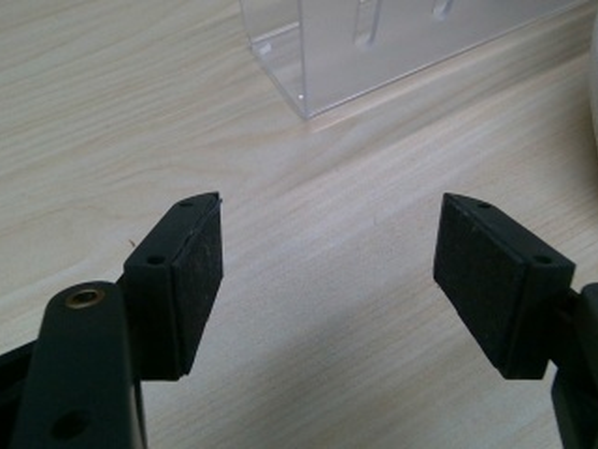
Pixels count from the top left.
lens-to-surface at [273, 176] distance (inches)	6.8
deeper object, the surface at [378, 410] vs the surface at [327, 92]	surface at [327, 92]
the surface at [279, 362] camera distance (inches)	5.3
closer to viewer the surface at [154, 45] vs the surface at [215, 143]	surface at [215, 143]
viewer distance to the surface at [45, 27] (inches)	9.3
distance between the surface at [378, 410] and the surface at [273, 176] (inches)	3.9
